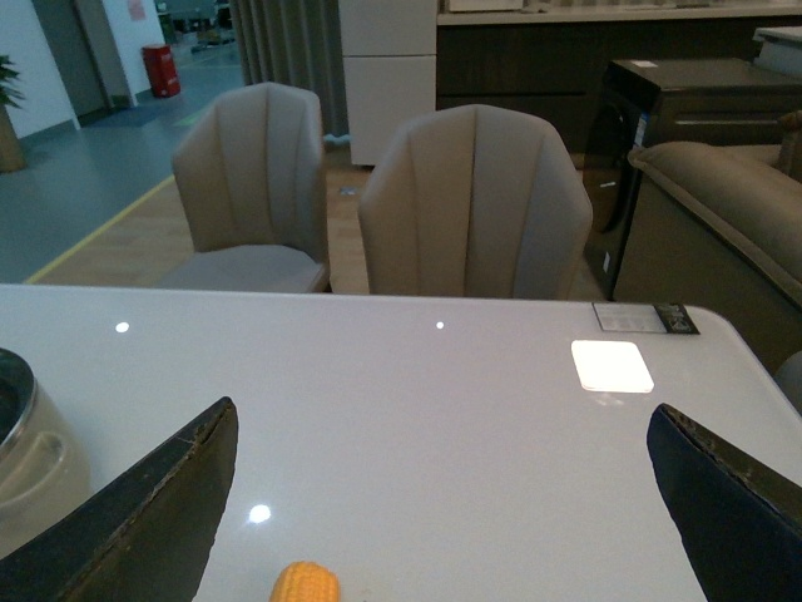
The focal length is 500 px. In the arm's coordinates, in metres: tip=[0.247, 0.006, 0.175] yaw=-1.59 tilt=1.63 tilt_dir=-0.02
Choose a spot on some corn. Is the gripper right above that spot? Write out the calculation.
Corn: pixel (305, 582)
Where the gripper would land: below the image
Error right in the image ≈ -0.087 m
Error up in the image ≈ 0.150 m
Image right, in the arm's axes = (cos(yaw), sin(yaw)) = (cos(-1.59), sin(-1.59)) = (-0.019, -1.000)
Image up, in the arm's axes = (-sin(yaw), cos(yaw)) = (1.000, -0.019)
Move = error right × image right + error up × image up = -0.087 × (-0.019, -1.000) + 0.150 × (1.000, -0.019) = (0.152, 0.084) m
New position = tip + move = (0.247, 0.006) + (0.152, 0.084) = (0.399, 0.090) m
Distance to move = √(0.152² + 0.084²) = 0.174 m
Lined up (within 0.02 m)? 0.174 ≥ 0.02, so no
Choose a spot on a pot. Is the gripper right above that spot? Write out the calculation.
Pot: pixel (43, 458)
Where the gripper would land: below the image
Error right in the image ≈ -0.299 m
Error up in the image ≈ 0.214 m
Image right, in the arm's axes = (cos(yaw), sin(yaw)) = (cos(-1.59), sin(-1.59)) = (-0.019, -1.000)
Image up, in the arm's axes = (-sin(yaw), cos(yaw)) = (1.000, -0.019)
Move = error right × image right + error up × image up = -0.299 × (-0.019, -1.000) + 0.214 × (1.000, -0.019) = (0.220, 0.295) m
New position = tip + move = (0.247, 0.006) + (0.220, 0.295) = (0.467, 0.301) m
Distance to move = √(0.220² + 0.295²) = 0.368 m
Lined up (within 0.02 m)? 0.368 ≥ 0.02, so no
